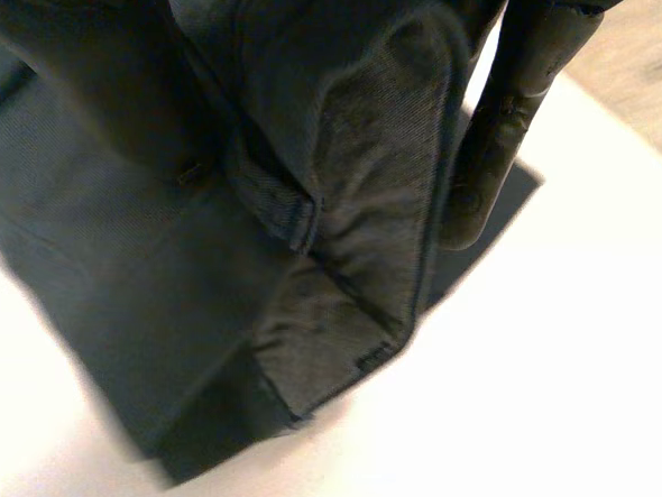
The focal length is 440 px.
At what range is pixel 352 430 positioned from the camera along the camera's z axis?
0.816 feet

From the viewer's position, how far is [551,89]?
1.648 ft

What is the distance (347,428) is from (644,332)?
8.27 inches

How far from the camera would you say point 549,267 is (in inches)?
11.80

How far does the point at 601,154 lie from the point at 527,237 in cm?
21.2

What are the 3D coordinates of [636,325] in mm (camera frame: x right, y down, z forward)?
(203, 51, 298)

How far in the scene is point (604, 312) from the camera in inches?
11.63

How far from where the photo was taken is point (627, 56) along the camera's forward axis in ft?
1.739

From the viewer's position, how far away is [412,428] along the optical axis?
25.0cm

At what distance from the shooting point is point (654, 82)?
52.2cm

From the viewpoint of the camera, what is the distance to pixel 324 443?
24.5 centimetres

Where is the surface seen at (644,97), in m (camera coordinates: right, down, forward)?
(0.379, -0.183, 0.534)

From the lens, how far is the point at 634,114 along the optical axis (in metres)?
0.547

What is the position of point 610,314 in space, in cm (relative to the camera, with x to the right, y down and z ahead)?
(18.5, 4.4, 29.6)

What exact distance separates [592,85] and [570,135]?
7.47 inches
